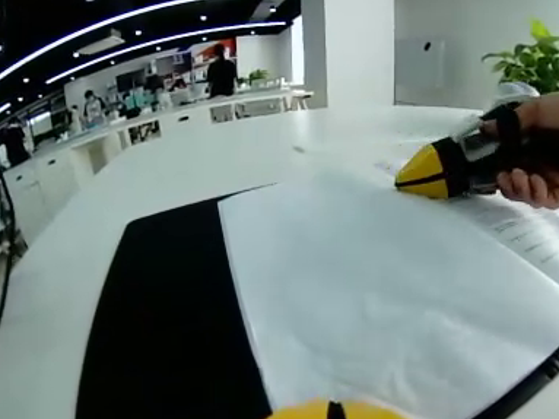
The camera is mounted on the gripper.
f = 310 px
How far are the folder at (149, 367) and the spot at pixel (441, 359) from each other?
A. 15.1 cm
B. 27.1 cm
A
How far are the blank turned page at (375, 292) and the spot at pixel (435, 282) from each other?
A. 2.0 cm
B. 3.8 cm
B
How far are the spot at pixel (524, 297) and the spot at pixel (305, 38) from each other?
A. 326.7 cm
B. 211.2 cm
A
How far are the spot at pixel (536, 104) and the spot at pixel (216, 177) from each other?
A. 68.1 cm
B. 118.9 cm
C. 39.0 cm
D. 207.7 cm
C
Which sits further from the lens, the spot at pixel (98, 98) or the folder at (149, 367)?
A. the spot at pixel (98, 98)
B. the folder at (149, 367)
A
